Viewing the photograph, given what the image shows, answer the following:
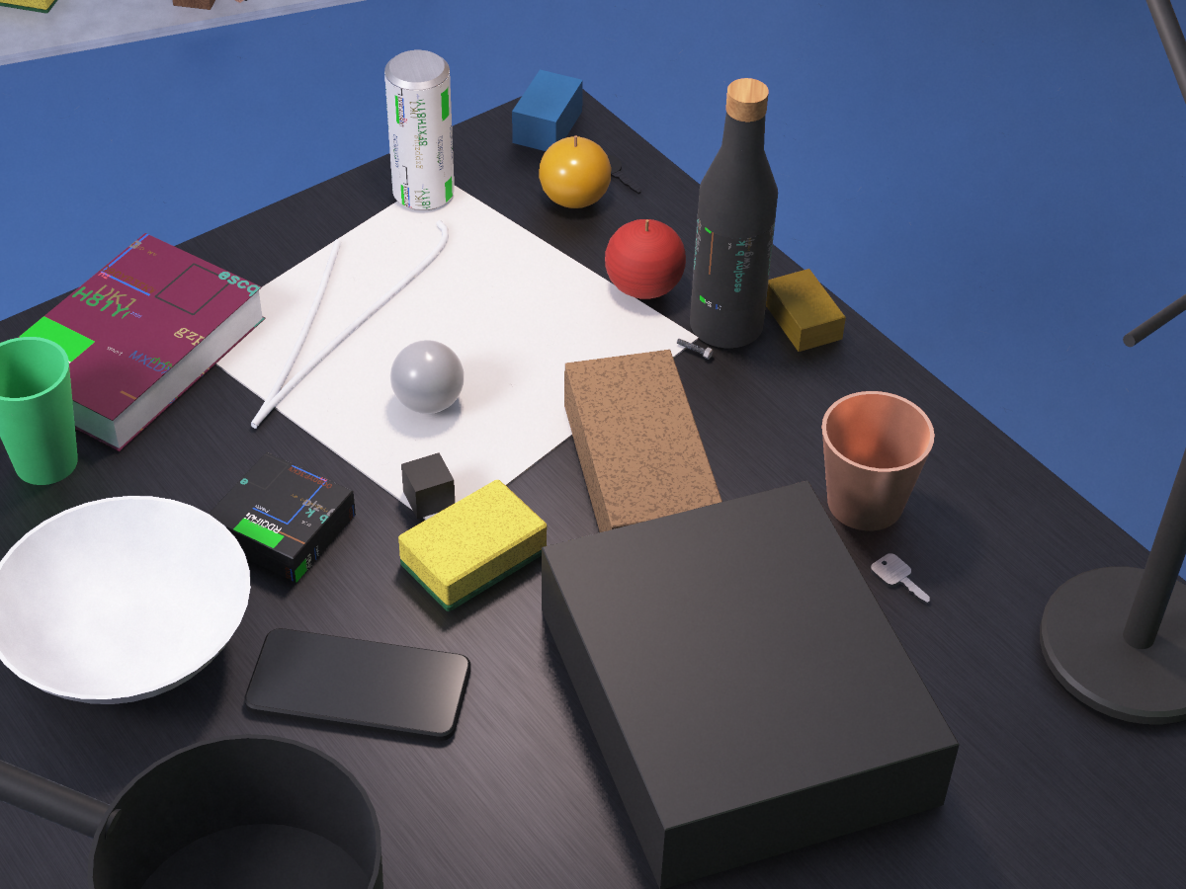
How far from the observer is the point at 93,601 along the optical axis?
4.636ft

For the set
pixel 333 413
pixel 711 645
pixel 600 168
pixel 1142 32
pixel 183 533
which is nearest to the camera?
pixel 711 645

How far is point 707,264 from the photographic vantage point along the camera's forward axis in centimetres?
155.5

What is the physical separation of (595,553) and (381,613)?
0.544ft

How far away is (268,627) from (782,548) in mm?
364

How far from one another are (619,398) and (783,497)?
0.164 metres

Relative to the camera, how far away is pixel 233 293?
5.217ft

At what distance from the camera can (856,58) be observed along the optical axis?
2.982 m

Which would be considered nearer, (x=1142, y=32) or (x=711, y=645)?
(x=711, y=645)

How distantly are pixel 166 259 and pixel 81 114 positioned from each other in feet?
4.378

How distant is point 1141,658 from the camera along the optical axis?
4.541 feet

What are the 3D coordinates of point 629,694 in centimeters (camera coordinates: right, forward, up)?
(2.3, 128.5, -16.1)

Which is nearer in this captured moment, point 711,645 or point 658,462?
point 711,645

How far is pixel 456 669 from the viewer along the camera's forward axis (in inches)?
54.07

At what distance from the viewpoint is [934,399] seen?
1.575 m

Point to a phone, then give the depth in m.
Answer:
(359, 684), 1.363 m

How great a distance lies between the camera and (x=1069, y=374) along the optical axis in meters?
2.524

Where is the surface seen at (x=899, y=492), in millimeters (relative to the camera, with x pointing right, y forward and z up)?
(221, 1444, -35)

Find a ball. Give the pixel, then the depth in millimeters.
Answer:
(427, 376), 1510 millimeters
